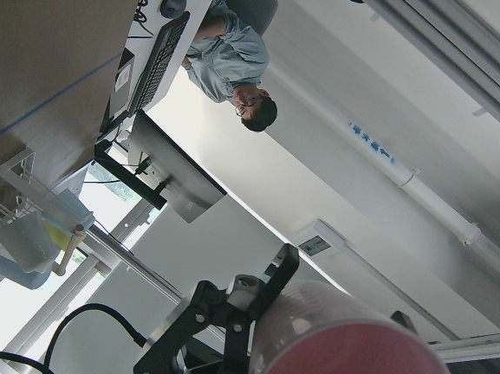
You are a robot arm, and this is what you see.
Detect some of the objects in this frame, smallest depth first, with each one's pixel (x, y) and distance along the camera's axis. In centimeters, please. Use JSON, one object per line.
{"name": "black computer monitor", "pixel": [160, 171], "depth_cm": 121.7}
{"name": "black keyboard", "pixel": [168, 36], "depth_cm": 122.6}

